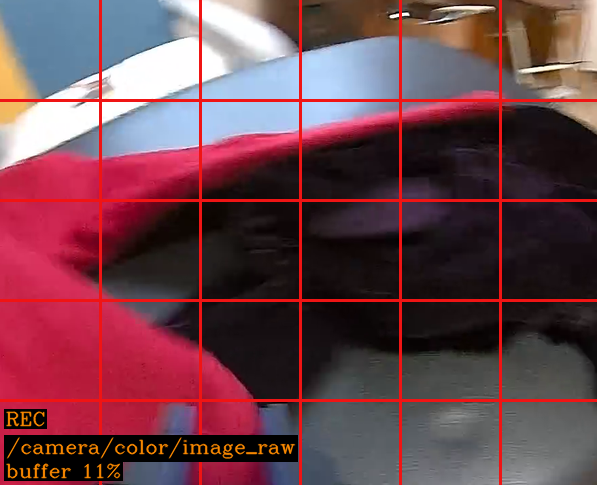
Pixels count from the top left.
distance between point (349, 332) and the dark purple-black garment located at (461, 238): 8.4 cm
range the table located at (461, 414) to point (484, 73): 42.6 cm
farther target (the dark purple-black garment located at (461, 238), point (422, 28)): point (422, 28)
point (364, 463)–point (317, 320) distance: 8.3 cm
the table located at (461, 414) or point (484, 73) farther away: point (484, 73)
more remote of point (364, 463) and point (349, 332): point (349, 332)
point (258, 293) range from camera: 24.7 cm
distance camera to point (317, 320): 23.1 cm
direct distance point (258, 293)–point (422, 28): 99.5 cm
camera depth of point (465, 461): 18.1 cm
